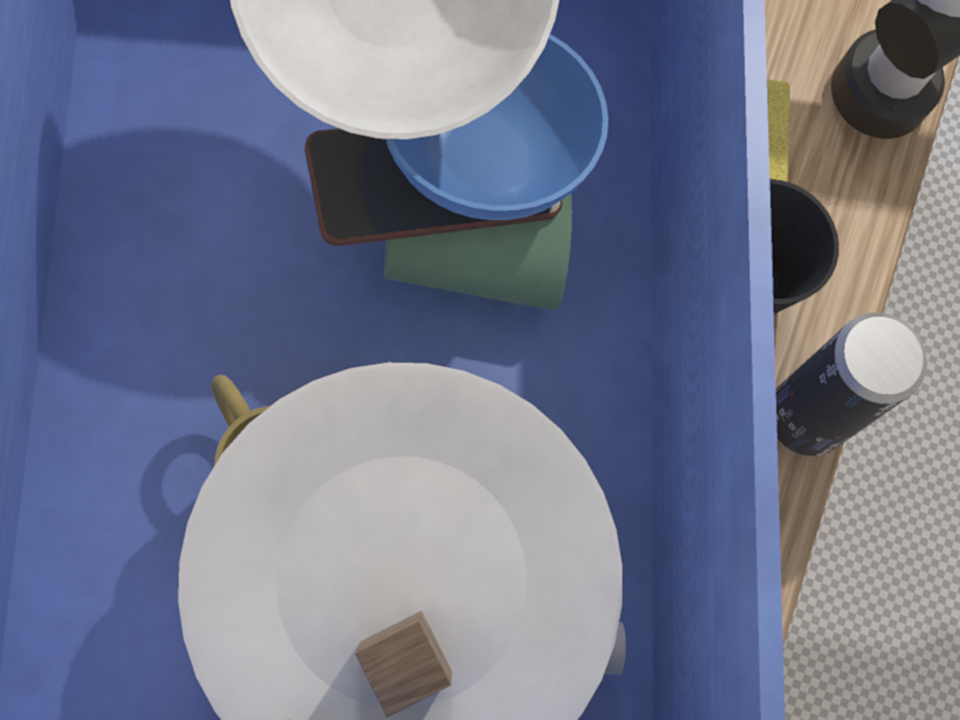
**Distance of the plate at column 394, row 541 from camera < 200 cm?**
Yes.

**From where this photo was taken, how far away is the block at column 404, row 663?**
78.1 cm.

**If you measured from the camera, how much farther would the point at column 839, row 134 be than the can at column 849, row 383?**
19.4 cm.

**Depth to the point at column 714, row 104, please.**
85.3 cm.

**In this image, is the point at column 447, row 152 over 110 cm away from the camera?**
No.

